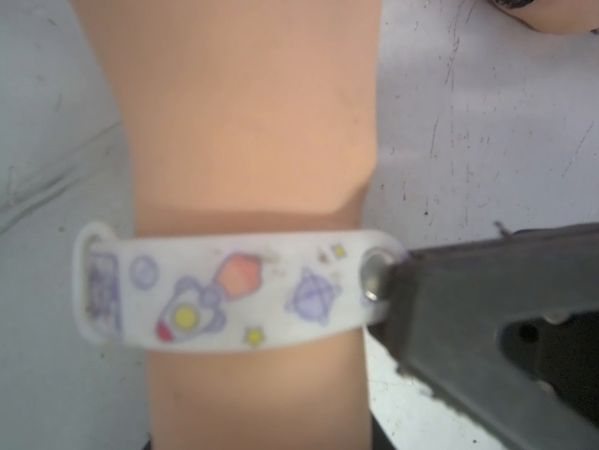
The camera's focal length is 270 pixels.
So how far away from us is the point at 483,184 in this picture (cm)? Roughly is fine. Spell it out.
fourteen centimetres
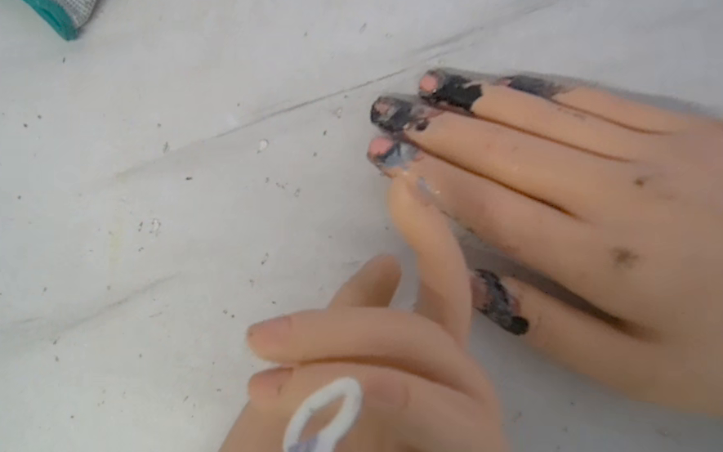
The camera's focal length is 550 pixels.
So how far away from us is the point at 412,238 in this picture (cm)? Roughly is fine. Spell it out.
eighteen centimetres
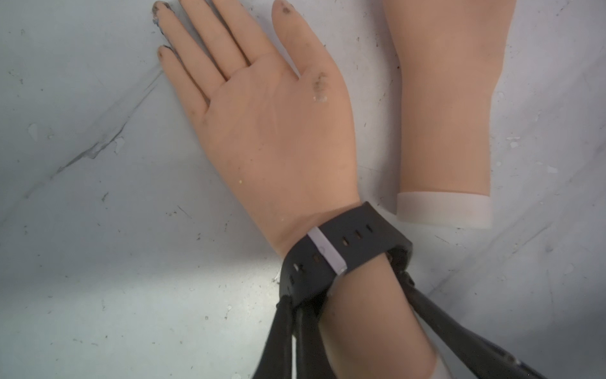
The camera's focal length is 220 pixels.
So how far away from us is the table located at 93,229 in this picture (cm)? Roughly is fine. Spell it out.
fourteen centimetres
